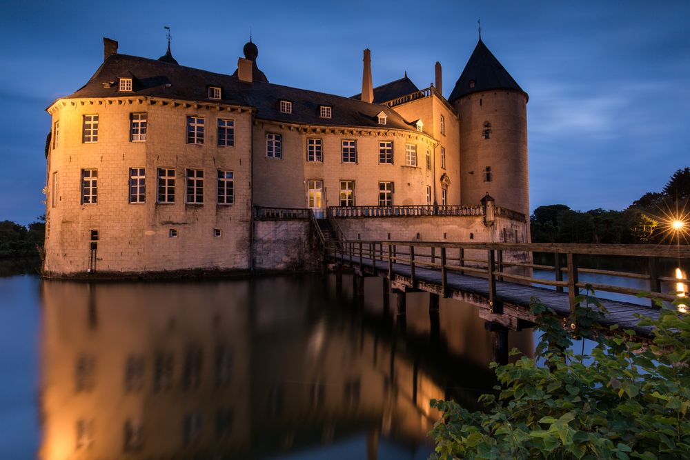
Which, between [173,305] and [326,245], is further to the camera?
[326,245]

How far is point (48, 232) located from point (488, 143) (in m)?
35.6

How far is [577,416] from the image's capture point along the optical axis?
2.38m

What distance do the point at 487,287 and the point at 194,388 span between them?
6.41 meters

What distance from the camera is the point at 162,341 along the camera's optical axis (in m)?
9.12

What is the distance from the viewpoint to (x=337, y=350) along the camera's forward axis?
8719 mm

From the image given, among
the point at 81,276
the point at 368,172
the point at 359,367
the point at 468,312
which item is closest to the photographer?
the point at 359,367

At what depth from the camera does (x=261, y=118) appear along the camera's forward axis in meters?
25.1

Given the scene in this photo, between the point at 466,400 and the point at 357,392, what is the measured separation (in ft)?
6.14

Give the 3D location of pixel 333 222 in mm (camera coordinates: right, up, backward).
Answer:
(-797, 531, -24781)

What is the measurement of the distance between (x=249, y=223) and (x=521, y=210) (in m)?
25.9

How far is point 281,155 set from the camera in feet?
86.8

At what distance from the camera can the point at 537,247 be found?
574 centimetres

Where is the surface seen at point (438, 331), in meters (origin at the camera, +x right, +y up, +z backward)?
(2.71, -2.94, -10.27)

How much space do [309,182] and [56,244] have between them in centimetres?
1633

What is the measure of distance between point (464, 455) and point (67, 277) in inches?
960

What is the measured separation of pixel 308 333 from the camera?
1008 cm

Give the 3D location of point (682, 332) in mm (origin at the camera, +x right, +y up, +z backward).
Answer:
(2428, -734, -2545)

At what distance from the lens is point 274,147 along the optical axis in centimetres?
2625

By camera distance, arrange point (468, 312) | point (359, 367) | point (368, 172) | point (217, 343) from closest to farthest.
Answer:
point (359, 367) → point (217, 343) → point (468, 312) → point (368, 172)

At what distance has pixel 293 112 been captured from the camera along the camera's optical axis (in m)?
27.8

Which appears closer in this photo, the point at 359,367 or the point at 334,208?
the point at 359,367

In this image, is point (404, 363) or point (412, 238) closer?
point (404, 363)
